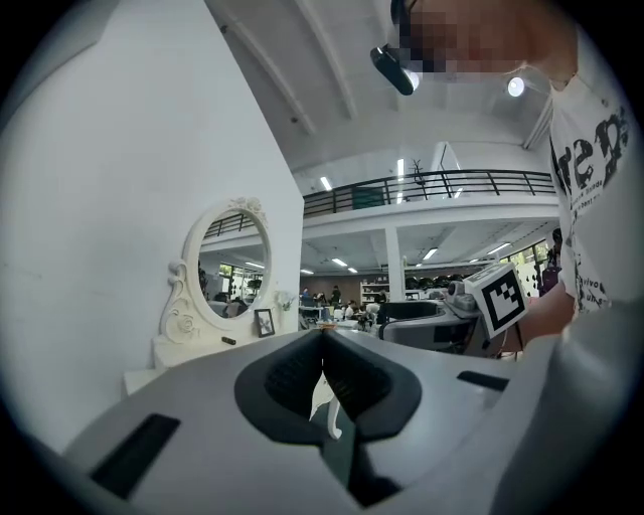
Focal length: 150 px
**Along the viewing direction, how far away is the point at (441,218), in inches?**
86.0

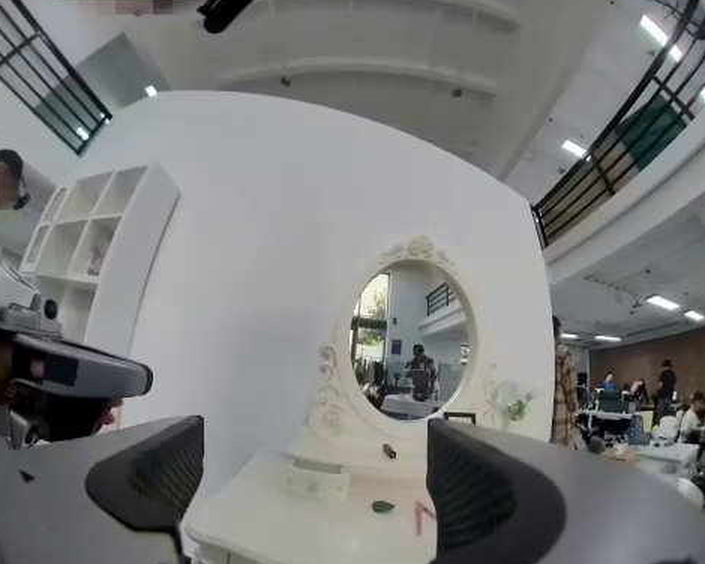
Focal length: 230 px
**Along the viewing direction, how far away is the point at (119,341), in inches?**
26.5

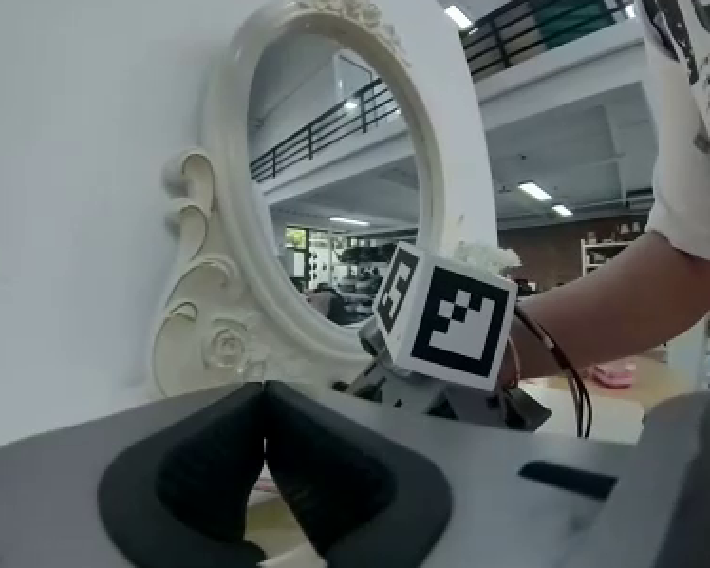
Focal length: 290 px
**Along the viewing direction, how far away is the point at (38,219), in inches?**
7.9

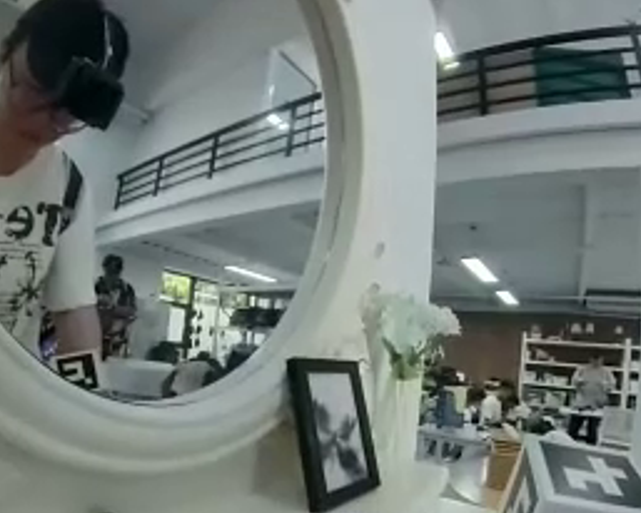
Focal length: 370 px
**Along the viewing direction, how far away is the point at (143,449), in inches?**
9.6

